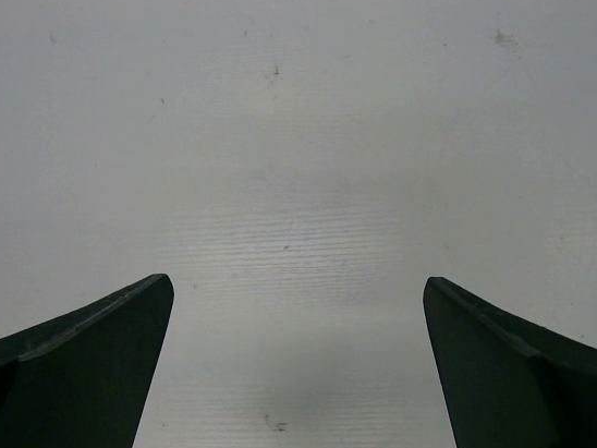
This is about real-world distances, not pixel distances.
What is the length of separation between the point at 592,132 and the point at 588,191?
5.0 centimetres

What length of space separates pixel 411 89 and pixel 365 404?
0.246 m

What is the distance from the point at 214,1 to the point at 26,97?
17.3 cm

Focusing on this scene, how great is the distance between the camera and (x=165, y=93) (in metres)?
0.350

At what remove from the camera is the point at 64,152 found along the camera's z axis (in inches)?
13.52

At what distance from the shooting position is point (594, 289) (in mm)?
308

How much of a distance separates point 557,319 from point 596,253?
0.061 metres

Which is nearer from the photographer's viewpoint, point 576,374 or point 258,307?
point 576,374

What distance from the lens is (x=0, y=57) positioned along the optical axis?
0.362m

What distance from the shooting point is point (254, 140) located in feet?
1.116

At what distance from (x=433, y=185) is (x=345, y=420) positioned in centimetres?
18.6

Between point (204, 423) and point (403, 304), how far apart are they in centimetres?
16.7

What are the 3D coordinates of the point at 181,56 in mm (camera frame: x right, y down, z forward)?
(-96, -138, 356)

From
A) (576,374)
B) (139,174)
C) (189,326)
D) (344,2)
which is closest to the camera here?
(576,374)

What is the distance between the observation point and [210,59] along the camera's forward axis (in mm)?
355

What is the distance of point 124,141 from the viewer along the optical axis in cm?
34.3

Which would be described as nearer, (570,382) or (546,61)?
(570,382)

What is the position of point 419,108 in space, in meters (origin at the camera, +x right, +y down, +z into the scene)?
(0.098, -0.093, 0.341)

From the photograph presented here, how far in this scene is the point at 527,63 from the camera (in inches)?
13.60

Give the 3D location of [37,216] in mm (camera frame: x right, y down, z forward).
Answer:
(-202, -6, 334)

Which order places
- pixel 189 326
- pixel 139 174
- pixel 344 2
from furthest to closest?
1. pixel 344 2
2. pixel 139 174
3. pixel 189 326

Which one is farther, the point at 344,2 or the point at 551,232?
the point at 344,2

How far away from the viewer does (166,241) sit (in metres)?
0.326
